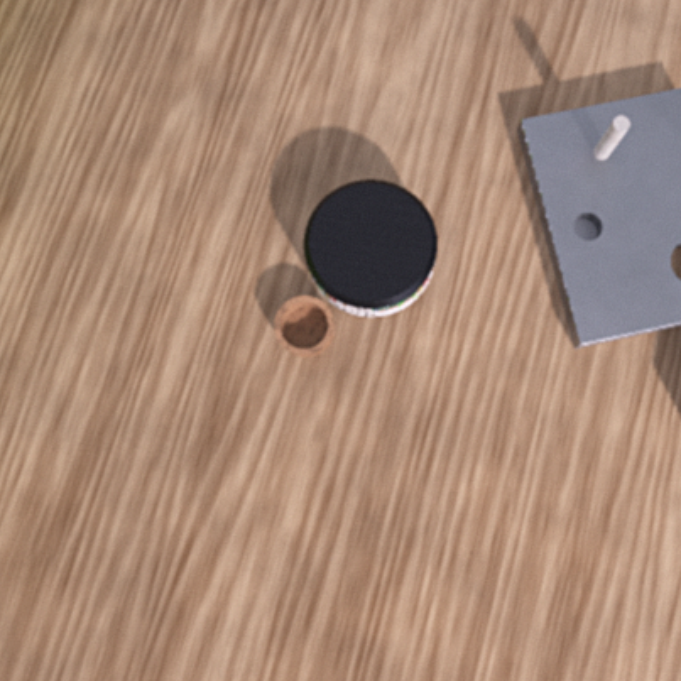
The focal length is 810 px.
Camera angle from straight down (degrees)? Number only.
9
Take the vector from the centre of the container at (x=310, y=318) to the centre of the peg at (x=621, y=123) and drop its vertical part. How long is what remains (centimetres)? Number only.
22.8
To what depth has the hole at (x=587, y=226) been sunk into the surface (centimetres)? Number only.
1.4
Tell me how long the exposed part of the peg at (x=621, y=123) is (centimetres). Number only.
4.7
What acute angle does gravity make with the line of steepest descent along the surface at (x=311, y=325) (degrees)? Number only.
90
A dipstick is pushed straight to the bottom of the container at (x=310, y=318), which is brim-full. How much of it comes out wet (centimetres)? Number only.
1.4
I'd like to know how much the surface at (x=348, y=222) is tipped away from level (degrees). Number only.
0
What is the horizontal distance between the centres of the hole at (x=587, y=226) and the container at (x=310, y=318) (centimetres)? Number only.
19.5
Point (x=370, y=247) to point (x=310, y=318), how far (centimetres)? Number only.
6.4
